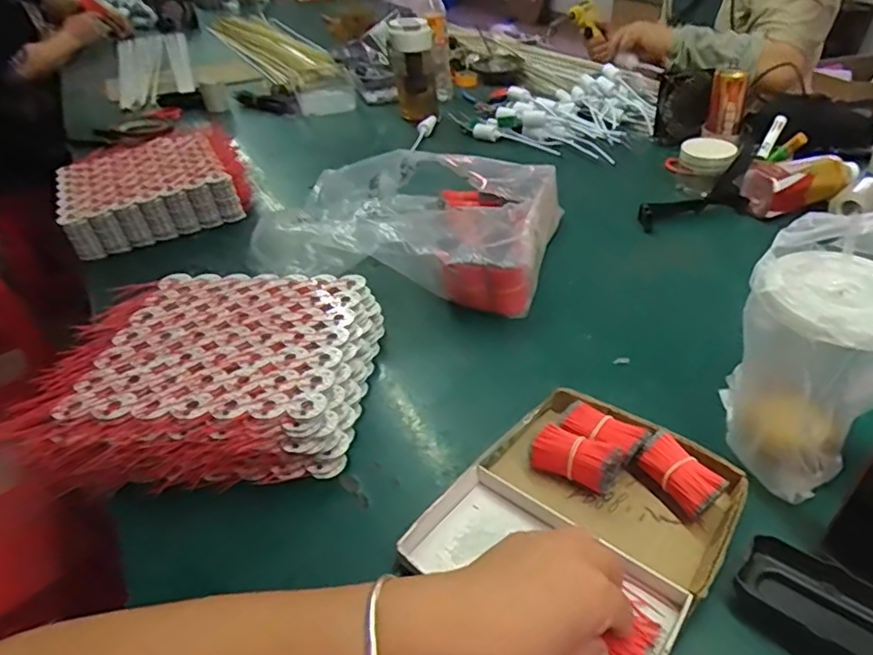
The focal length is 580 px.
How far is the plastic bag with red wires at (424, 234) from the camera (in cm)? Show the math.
Edges: (260, 219), (539, 272)
True span ~ 40.0 cm
Span in the image = sqrt((539 - 260)**2 + (272 - 219)**2) = 284 px
Distance = focal length * true span / span in the image = 580 * 40.0 / 284 = 81.7 cm
